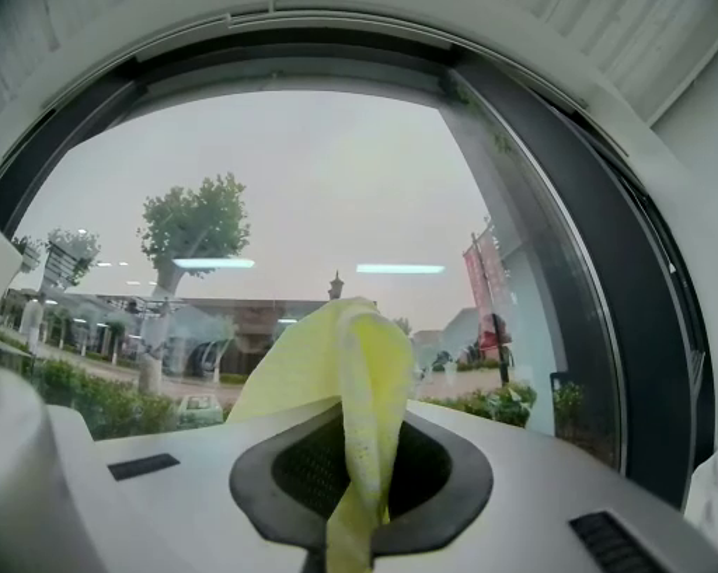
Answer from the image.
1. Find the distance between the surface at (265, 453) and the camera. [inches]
3.1 in
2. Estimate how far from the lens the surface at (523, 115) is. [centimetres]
36.9 cm
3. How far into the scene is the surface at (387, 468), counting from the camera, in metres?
0.082 m
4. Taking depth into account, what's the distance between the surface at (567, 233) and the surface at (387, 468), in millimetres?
491 mm
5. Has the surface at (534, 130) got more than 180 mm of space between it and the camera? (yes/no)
yes
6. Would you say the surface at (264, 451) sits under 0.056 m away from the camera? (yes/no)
no
